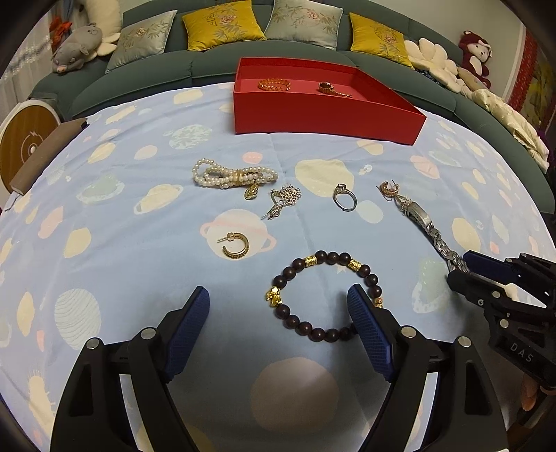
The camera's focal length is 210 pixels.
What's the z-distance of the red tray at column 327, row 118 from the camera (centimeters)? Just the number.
20.7
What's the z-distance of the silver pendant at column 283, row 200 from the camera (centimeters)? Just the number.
16.3
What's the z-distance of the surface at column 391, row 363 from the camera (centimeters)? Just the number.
6.0
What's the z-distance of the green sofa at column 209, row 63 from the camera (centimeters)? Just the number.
62.8
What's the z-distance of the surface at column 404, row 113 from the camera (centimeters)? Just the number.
19.7
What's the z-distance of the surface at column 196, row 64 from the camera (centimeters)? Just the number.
62.5
